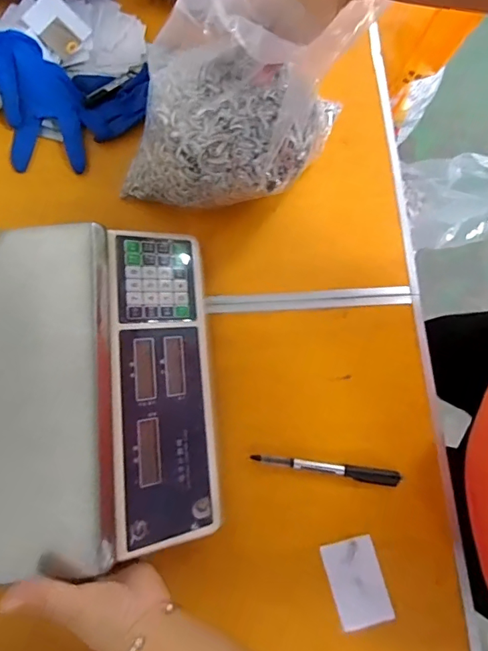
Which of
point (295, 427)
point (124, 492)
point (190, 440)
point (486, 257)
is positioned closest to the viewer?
point (124, 492)

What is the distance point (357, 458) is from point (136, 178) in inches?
15.31

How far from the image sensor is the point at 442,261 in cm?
119.8

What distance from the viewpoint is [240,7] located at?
287mm

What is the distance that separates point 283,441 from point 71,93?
478 millimetres

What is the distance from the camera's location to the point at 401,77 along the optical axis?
2.778 feet

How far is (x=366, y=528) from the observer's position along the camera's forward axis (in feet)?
1.646

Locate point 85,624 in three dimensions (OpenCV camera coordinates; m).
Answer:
(-0.117, 0.213, 0.361)

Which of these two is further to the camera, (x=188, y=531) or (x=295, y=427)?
(x=295, y=427)

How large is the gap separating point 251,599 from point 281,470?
124mm

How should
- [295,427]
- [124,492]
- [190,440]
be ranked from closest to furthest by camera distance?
[124,492], [190,440], [295,427]

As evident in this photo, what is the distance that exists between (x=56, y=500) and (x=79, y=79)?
467 mm

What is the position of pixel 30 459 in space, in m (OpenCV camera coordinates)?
(-0.181, 0.109, 0.389)

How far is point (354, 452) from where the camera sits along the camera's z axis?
1.640 ft

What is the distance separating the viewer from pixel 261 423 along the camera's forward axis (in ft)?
1.635

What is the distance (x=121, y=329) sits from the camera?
0.417 meters

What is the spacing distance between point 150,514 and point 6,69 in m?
0.503

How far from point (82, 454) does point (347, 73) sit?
519 millimetres

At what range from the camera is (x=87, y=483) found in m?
0.397

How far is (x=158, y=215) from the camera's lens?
1.695 ft

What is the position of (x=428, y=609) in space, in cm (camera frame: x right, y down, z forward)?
(17.6, 26.6, 49.3)

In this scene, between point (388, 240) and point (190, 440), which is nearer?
point (190, 440)

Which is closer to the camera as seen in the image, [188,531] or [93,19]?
[188,531]
